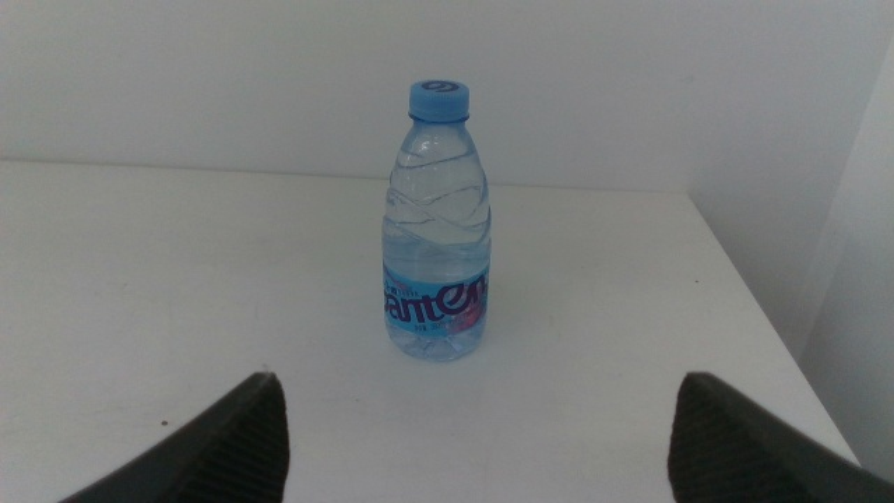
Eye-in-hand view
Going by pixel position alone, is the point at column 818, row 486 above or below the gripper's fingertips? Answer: The point at column 818, row 486 appears below the gripper's fingertips in the image.
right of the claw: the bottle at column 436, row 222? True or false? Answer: False
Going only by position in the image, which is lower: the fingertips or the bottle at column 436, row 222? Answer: In the image, the fingertips appear lower than the bottle at column 436, row 222.
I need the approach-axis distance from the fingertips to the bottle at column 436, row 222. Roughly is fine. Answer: It's 23 centimeters.
